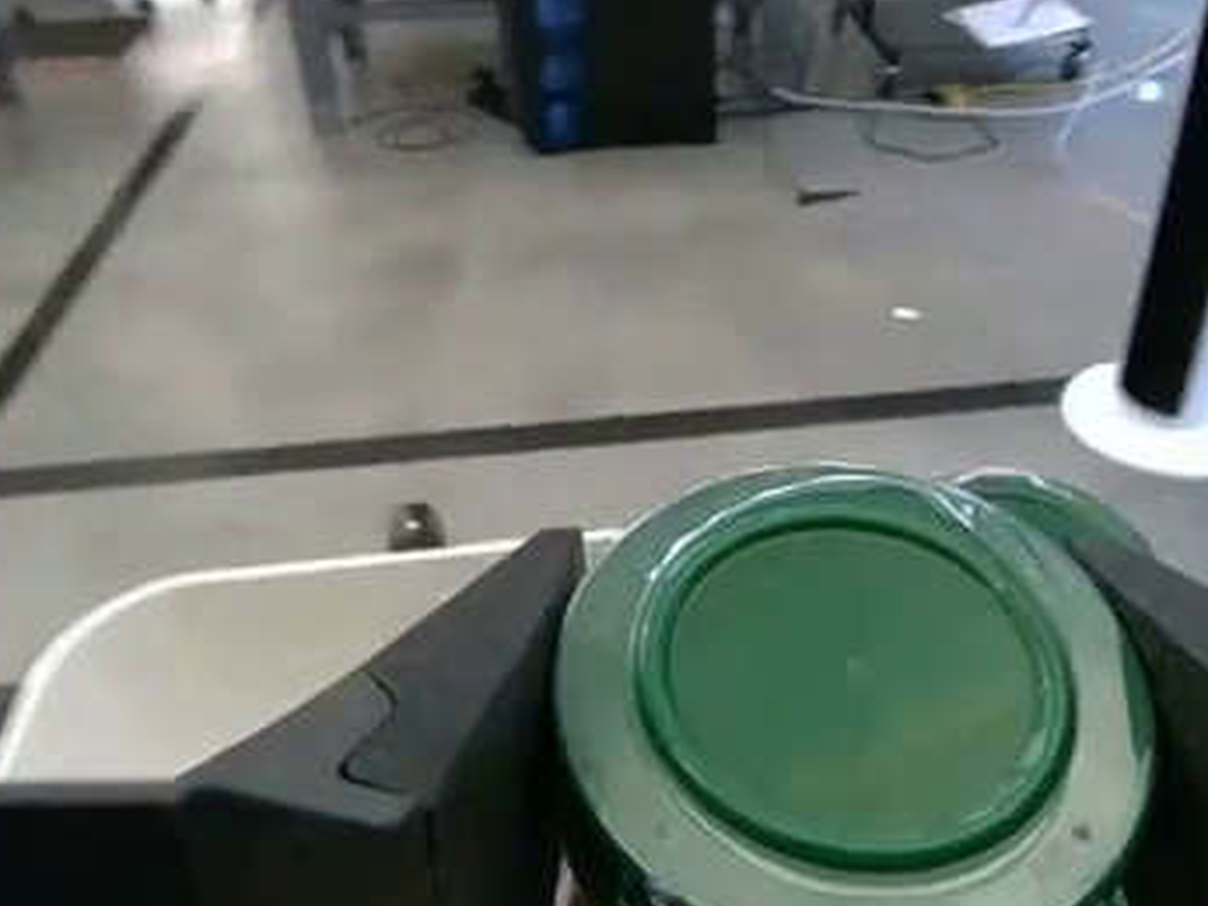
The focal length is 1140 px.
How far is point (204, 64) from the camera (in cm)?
325.8
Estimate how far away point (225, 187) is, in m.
2.55
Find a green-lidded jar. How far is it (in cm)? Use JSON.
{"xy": [856, 722], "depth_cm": 8.1}
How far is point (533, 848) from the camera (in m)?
0.08
